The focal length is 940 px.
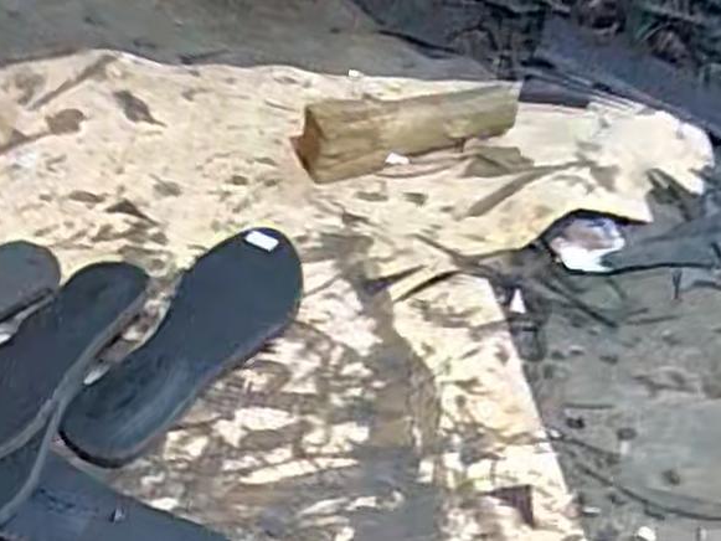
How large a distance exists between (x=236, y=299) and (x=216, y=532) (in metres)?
0.202

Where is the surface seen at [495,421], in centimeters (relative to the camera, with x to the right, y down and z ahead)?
(9.7, 10.8, 67.9)

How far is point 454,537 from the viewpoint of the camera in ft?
1.998

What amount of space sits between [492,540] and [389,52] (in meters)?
0.594

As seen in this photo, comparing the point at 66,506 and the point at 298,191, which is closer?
the point at 66,506

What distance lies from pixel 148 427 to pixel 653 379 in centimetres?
38.2

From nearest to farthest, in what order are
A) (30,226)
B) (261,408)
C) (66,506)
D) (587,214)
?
(66,506) → (261,408) → (30,226) → (587,214)

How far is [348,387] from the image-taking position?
0.692m

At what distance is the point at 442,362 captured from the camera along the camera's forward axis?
712 millimetres

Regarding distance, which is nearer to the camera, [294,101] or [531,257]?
[531,257]

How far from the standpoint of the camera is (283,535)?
59.4cm

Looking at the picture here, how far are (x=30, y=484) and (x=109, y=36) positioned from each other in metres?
0.589

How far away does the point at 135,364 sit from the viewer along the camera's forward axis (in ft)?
2.230

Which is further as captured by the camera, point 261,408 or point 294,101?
point 294,101

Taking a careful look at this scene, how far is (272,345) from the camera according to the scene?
70.8 centimetres

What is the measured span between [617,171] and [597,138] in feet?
0.178

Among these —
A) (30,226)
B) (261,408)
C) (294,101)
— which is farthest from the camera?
(294,101)

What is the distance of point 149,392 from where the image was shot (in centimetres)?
66.0

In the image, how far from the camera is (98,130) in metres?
0.866

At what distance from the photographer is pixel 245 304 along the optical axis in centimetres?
73.2

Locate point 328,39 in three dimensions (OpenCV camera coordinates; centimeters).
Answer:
(-3.6, -26.0, 105.8)

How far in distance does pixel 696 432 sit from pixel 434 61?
0.512 metres

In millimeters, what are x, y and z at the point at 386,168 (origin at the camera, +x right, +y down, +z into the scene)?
(24, -94, 871)
